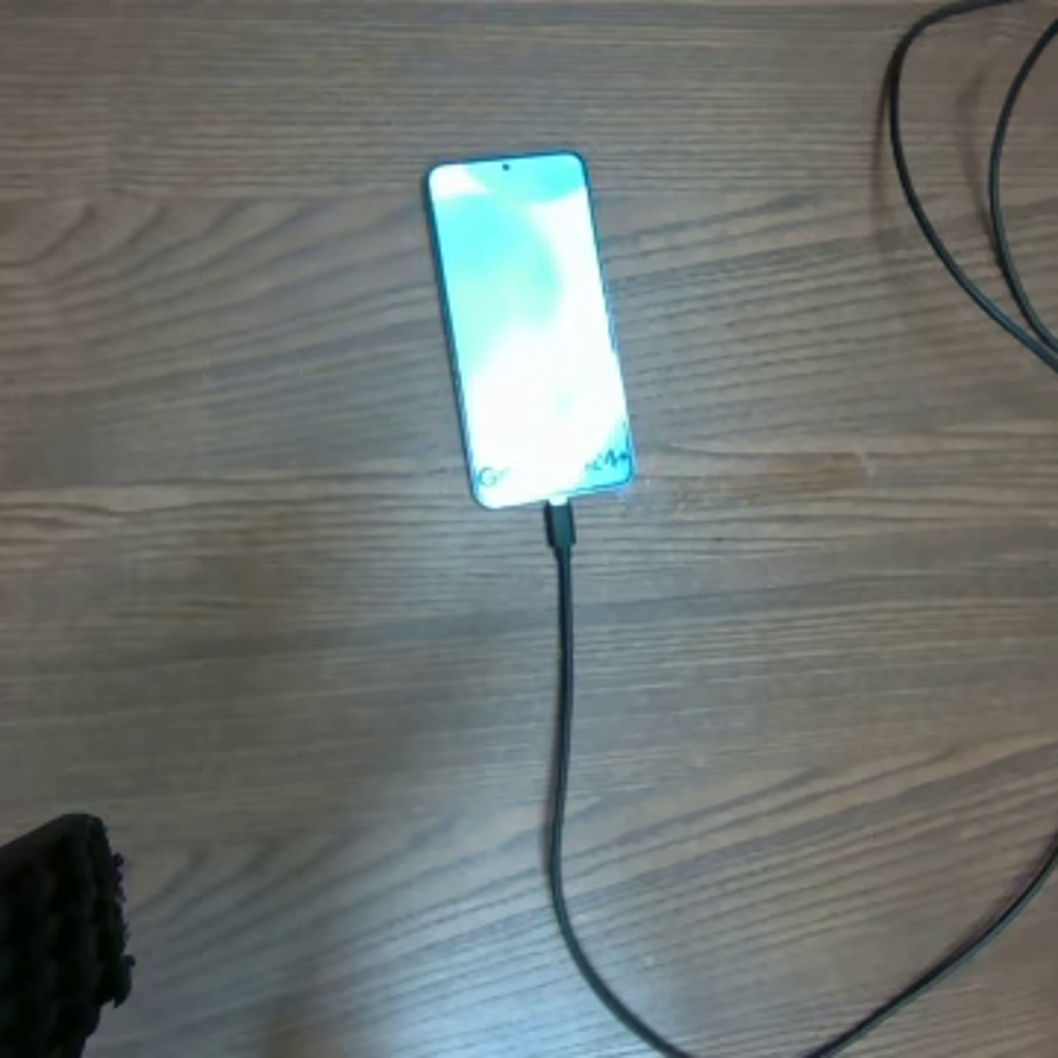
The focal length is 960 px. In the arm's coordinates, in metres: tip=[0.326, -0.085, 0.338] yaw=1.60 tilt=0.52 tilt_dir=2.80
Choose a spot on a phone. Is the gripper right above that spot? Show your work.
Phone: pixel (509, 204)
Spot straight below the gripper: (418, 624)
Gap right in the picture ≈ 0.038 m
Gap up in the picture ≈ 0.193 m
Picture right, in the arm's axes = (cos(yaw), sin(yaw)) = (cos(1.60), sin(1.60)) = (-0.029, 1.000)
Picture up, in the arm's axes = (-sin(yaw), cos(yaw)) = (-1.000, -0.029)
Move = gap right · picture right + gap up · picture up = 0.038 · (-0.029, 1.000) + 0.193 · (-1.000, -0.029) = (-0.194, 0.032) m
New position = tip + move = (0.326, -0.085) + (-0.194, 0.032) = (0.132, -0.053) m
Distance to move = √((-0.194)² + 0.032²) = 0.197 m
Lined up (within 0.02 m)? 0.197 ≥ 0.02, so no
